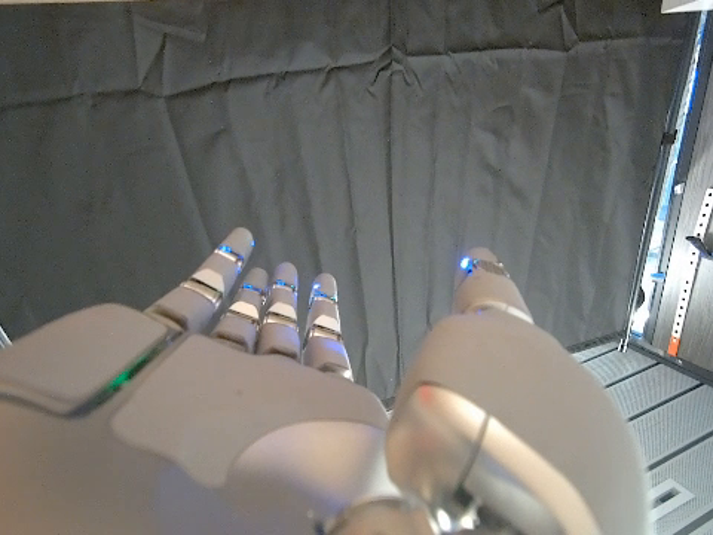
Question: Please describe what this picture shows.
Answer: The picture shows a grey robotic hand with small blue lights on its fingers, extended in front of a creased dark backdrop.

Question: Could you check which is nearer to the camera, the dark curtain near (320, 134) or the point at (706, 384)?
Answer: the dark curtain near (320, 134)

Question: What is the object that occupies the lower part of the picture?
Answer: It is a robotic hand.

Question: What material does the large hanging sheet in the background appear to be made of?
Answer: Dark fabric.

